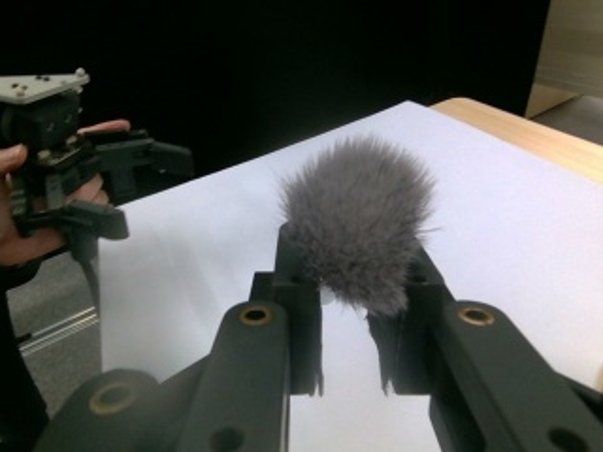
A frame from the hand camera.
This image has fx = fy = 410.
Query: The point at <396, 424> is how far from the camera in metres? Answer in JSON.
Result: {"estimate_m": 0.262}
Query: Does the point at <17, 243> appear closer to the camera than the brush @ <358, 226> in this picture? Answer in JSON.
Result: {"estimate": false}
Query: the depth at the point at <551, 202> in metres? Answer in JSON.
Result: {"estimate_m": 0.401}
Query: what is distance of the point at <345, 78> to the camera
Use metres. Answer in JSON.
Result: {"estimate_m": 1.084}
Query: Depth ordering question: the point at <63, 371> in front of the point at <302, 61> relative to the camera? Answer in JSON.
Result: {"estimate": false}
